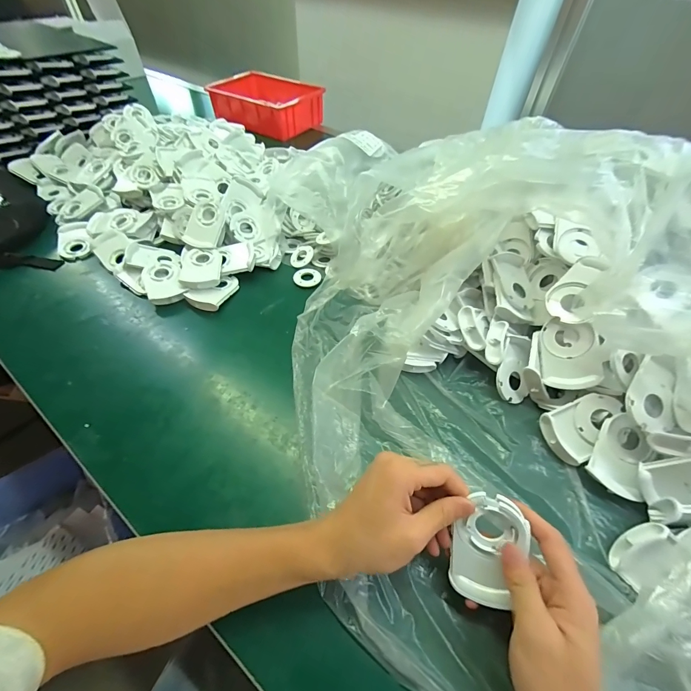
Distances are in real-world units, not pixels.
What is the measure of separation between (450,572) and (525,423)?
19.7 centimetres

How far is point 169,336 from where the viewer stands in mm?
479

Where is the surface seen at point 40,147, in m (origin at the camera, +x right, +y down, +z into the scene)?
(-0.703, -0.457, 0.778)

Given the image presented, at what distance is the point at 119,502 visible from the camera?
0.334 metres

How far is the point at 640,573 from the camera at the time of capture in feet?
0.951

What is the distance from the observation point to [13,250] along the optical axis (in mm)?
566

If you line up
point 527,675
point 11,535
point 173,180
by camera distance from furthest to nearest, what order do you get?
point 11,535 → point 173,180 → point 527,675

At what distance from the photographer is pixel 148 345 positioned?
1.511ft

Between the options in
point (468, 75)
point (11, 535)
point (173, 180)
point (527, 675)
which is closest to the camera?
point (527, 675)

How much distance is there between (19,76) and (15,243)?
0.453 meters

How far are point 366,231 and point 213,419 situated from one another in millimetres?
297

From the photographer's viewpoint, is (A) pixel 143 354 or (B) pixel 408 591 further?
(A) pixel 143 354

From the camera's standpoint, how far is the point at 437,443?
1.197ft

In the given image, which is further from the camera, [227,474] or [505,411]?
[505,411]

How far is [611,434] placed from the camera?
1.165ft

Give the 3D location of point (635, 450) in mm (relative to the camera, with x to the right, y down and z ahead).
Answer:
(305, 110, 355)

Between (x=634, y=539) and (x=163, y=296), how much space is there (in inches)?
24.53

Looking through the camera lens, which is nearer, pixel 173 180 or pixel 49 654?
pixel 49 654

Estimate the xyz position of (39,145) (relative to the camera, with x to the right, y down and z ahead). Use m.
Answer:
(-0.705, -0.460, 0.776)

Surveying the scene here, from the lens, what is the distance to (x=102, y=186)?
0.693 m

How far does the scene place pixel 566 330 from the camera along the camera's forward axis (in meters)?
0.395

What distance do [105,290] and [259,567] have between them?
0.493 m

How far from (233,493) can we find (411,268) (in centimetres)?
35.6
